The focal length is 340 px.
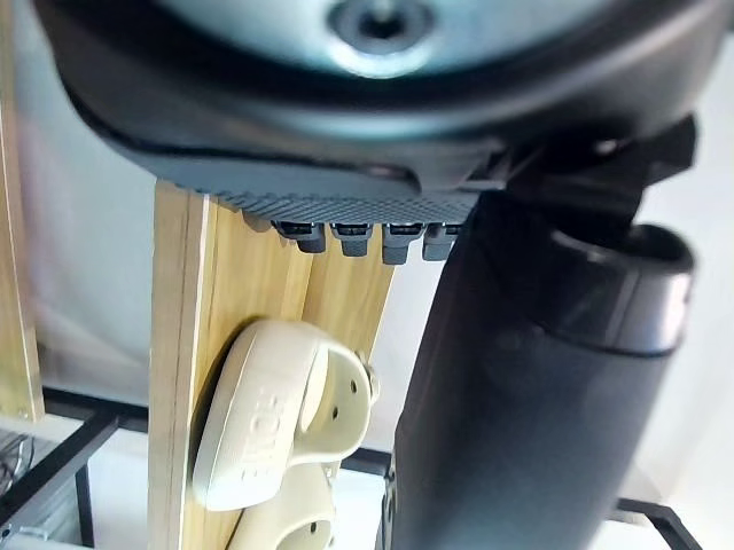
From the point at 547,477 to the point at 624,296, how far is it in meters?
0.030

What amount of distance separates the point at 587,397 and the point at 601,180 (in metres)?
0.030

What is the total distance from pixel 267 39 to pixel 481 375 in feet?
0.173

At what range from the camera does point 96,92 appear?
45mm

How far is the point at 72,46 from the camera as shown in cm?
4.1

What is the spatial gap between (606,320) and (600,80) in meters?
0.030

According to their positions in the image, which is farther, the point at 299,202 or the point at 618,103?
the point at 299,202

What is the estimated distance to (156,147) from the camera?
51 millimetres

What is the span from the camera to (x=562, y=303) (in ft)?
0.144

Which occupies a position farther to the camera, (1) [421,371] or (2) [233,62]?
(1) [421,371]

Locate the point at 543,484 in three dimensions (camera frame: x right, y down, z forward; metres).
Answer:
(0.025, 0.030, 0.053)

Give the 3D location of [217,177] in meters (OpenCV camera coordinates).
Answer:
(-0.028, -0.019, 0.057)

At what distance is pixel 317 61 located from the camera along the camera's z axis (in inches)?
1.65

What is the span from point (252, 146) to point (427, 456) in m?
0.060

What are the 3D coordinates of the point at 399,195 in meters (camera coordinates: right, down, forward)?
(0.003, -0.017, 0.059)

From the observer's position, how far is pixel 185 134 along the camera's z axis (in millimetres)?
48

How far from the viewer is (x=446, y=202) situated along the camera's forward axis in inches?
2.42

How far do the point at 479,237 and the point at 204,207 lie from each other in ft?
0.274

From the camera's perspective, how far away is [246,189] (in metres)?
0.061

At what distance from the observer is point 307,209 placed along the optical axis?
0.071 meters

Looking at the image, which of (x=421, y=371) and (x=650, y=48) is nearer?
(x=650, y=48)
